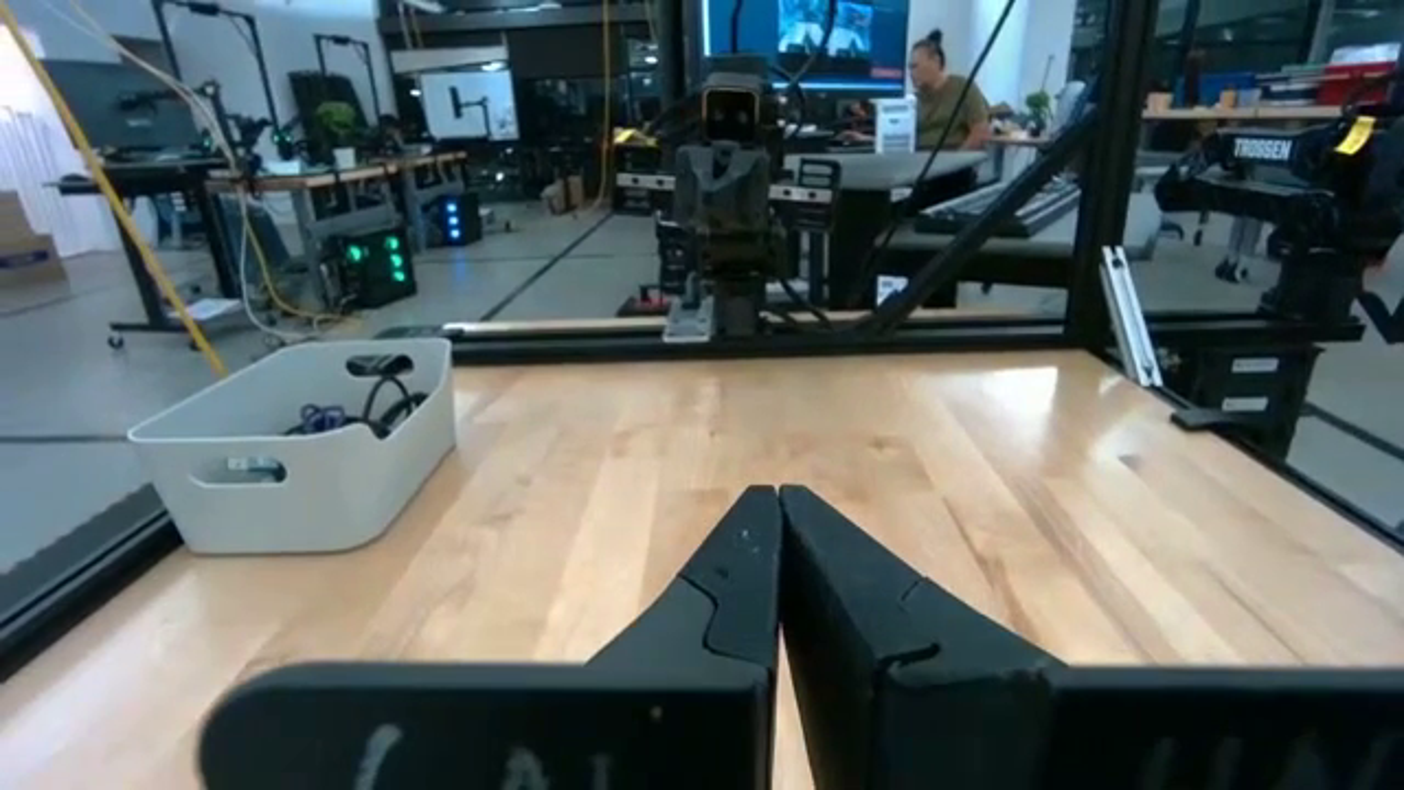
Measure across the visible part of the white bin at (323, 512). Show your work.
Physical size ~ 19.8 cm
Edge pixels: (142, 456), (453, 440)
Size in the image = sqrt((453 - 142)**2 + (456 - 440)**2) = 311 px
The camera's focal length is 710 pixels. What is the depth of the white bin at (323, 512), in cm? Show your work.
Depth = focal length * physical size / size in the image = 710 * 19.8 / 311 = 45.2 cm
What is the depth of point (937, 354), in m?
0.743
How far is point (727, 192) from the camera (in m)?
0.529
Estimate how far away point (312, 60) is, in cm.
493.9
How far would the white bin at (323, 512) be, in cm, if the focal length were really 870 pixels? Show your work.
Depth = focal length * physical size / size in the image = 870 * 19.8 / 311 = 55.4 cm
